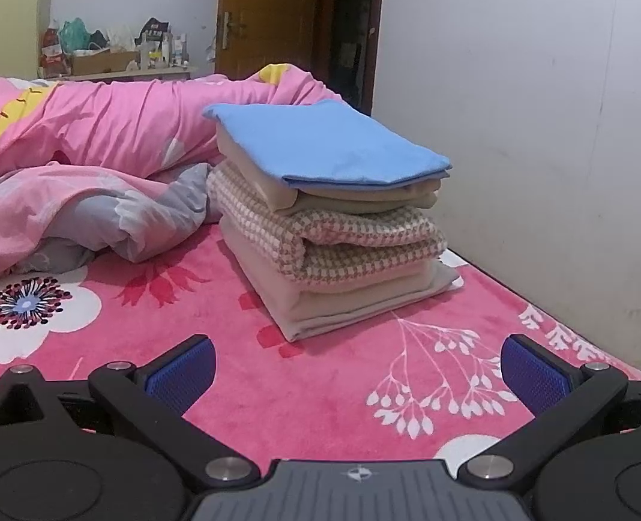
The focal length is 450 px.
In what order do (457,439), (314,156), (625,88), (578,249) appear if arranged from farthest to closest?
1. (578,249)
2. (625,88)
3. (314,156)
4. (457,439)

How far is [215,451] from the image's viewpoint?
64 mm

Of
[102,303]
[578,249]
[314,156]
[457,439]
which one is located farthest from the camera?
[578,249]

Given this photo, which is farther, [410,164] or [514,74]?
[514,74]

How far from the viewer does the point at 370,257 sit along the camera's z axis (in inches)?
20.00

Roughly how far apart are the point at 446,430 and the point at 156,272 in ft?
1.481

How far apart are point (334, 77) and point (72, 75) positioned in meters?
1.604

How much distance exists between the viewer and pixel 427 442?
36.8 cm

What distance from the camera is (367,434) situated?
0.379m

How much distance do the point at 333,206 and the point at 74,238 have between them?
1.276 ft

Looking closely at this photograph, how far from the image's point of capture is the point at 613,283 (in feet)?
3.543

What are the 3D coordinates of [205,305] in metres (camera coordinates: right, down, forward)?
(-0.150, 0.059, 0.569)

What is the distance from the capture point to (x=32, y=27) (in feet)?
5.194

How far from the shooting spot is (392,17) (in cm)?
179.6

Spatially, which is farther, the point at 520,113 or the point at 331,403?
the point at 520,113

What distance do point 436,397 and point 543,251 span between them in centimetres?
108.8

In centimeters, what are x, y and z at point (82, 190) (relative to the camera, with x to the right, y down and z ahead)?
(-32.1, -8.8, 53.5)

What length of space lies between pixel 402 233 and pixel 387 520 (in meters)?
0.463

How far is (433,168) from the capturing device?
501mm

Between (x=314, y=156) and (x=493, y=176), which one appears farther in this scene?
(x=493, y=176)

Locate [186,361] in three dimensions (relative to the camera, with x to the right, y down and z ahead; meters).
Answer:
(-0.036, 0.027, 0.114)

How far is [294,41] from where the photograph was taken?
240.0 cm

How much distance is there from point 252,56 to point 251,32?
0.137 m
